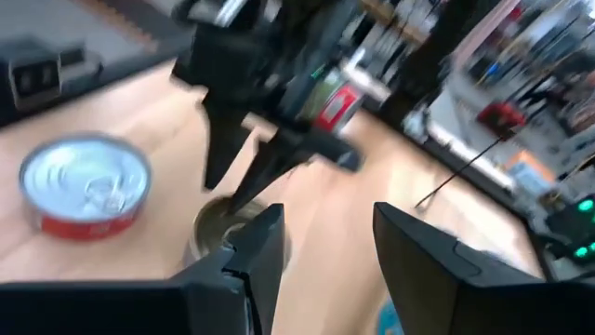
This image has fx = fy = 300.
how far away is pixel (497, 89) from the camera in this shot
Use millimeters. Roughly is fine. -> 4149
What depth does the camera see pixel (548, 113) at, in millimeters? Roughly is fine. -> 3929
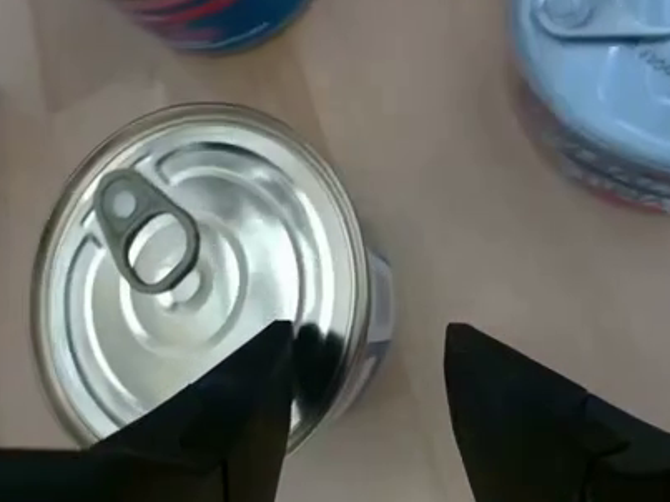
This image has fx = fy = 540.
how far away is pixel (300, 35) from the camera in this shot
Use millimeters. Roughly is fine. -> 164
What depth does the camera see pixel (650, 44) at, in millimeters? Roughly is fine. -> 107
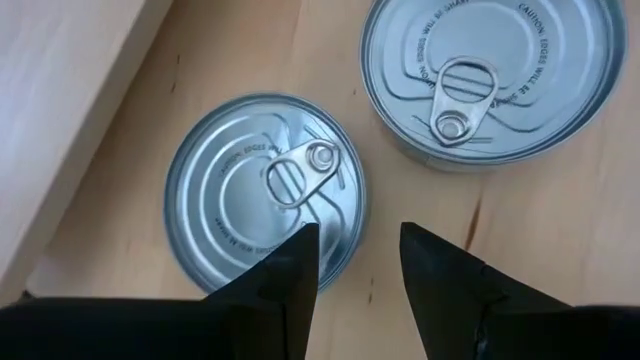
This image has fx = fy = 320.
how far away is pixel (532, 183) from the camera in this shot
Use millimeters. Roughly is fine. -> 132
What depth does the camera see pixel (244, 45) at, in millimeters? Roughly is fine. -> 166
